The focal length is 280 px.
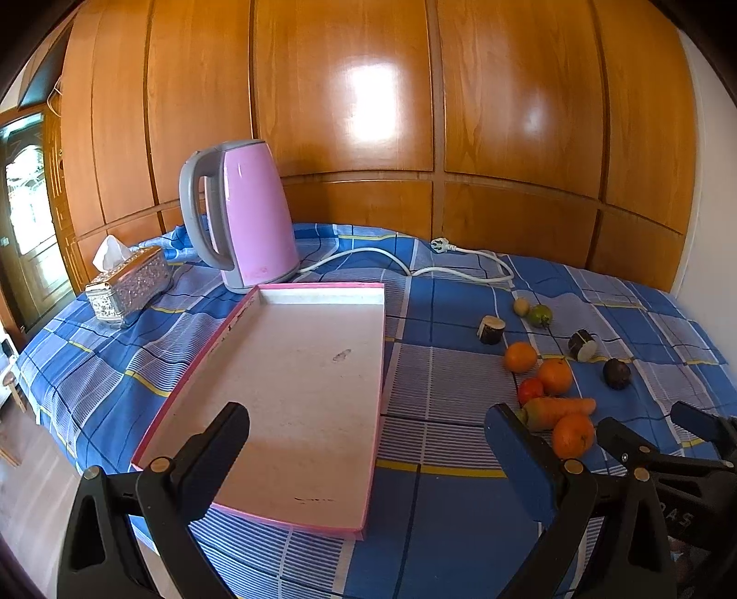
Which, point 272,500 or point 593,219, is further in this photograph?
point 593,219

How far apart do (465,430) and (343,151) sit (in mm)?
526

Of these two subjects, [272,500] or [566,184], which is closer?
[272,500]

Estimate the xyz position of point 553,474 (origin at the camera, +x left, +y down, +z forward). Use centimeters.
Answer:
(-5.4, 4.4, 5.9)

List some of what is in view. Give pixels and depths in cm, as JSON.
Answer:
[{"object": "pink kettle", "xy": [244, 228], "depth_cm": 37.5}, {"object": "pink-rimmed tray", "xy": [323, 291], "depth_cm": 37.7}, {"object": "carrot", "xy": [558, 410], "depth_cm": 19.1}, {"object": "silver tissue box", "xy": [128, 286], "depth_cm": 37.4}]

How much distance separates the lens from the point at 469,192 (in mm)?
495

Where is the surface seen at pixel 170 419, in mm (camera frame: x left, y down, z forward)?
(176, 89, 199)

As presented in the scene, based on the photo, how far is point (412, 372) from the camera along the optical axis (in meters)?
0.276

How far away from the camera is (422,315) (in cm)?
36.1

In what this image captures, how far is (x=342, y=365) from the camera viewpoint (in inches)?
11.16

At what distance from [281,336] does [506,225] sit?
1.587 ft

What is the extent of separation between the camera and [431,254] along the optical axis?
1.743 ft

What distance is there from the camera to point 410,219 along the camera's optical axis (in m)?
0.549

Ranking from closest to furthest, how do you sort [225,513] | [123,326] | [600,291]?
1. [225,513]
2. [123,326]
3. [600,291]

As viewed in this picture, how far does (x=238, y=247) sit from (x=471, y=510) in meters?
0.424

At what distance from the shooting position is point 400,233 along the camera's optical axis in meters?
0.557

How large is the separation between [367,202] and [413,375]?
1.325 feet

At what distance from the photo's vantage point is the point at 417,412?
9.20 inches
